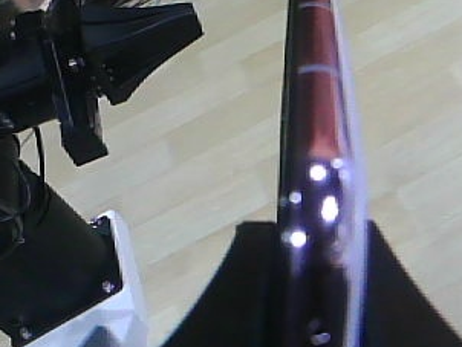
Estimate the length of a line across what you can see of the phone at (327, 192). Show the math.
True size ~ 1.1 cm
Endpoints: (279, 190), (365, 195)
Size in pixels = sqrt((365 - 279)**2 + (195 - 190)**2) = 86 px
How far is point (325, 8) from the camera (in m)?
0.14
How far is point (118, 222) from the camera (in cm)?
61.8
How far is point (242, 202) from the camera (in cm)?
165.1
